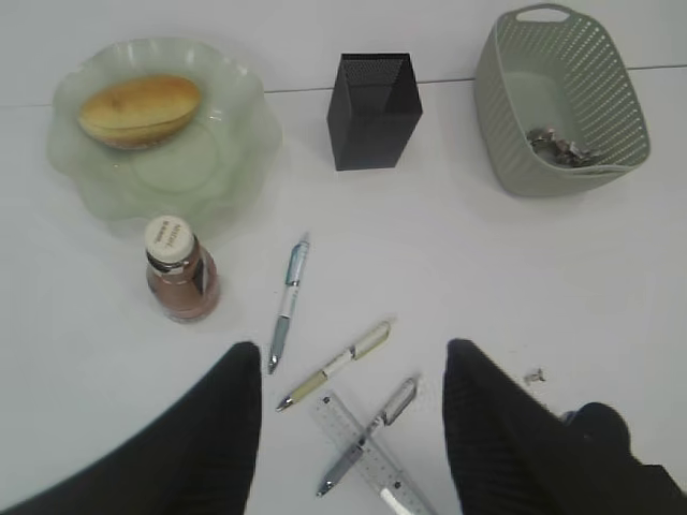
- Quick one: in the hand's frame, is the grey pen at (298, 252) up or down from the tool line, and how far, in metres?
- Down 0.135 metres.
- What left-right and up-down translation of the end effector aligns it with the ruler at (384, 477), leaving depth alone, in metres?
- Right 0.033 metres, down 0.307 metres.
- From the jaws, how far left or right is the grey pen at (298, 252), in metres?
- Left 0.052 metres.
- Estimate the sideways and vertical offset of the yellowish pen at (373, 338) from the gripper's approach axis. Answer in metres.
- Right 0.024 metres, down 0.208 metres.
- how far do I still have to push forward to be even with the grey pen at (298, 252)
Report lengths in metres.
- Roughly 0.402 metres.
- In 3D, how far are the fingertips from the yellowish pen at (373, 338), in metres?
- Roughly 0.412 metres.
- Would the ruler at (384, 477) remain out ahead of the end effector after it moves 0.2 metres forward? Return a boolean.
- True
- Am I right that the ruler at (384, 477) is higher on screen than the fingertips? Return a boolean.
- False.
